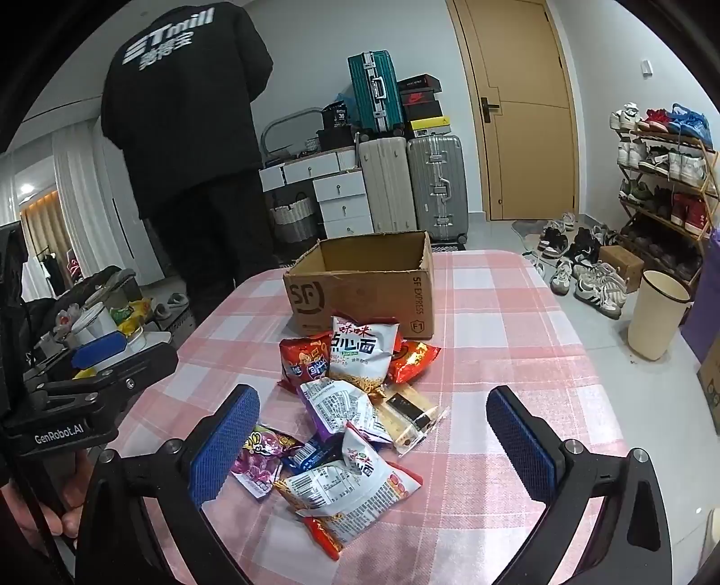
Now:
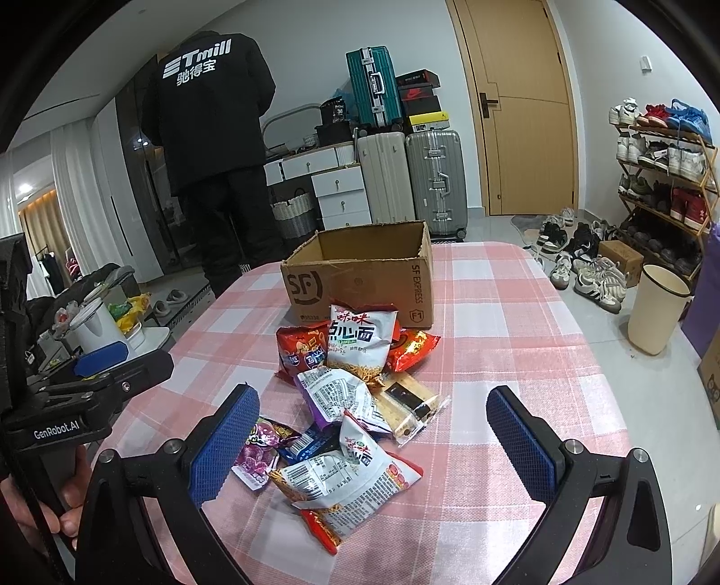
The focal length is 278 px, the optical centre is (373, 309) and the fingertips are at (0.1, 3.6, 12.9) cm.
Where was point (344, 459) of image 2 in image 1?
[346, 469]
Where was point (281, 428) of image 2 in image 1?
[284, 437]
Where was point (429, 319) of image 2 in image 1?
[429, 329]
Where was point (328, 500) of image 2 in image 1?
[331, 508]
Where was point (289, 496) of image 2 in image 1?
[292, 504]
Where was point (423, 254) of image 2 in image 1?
[424, 266]
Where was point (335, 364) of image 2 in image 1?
[337, 375]
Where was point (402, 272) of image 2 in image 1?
[403, 283]
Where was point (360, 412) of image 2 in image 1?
[361, 423]
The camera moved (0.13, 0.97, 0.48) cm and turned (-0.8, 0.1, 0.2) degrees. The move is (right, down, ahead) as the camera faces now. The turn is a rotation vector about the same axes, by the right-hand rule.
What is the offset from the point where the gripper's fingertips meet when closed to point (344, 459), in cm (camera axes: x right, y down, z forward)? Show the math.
In image 1: (346, 469)
Lens distortion: too large to triangulate
Depth ≈ 19.6 cm
Right of the camera ≈ -2.3 cm
Down from the camera ≈ 11.9 cm
Offset = (right, down, depth) − fingertips = (-2.3, 11.9, 19.6) − (0.1, 3.6, 12.9) = (-2.4, 8.3, 6.7) cm
Between the fingers? no
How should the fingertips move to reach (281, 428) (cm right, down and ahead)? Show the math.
In image 1: (284, 437)
Lens distortion: too large to triangulate
Depth ≈ 27.2 cm
Right of the camera ≈ -10.0 cm
Down from the camera ≈ 13.0 cm
Offset = (right, down, depth) − fingertips = (-10.0, 13.0, 27.2) − (0.1, 3.6, 12.9) = (-10.1, 9.4, 14.3) cm
Between the fingers? no
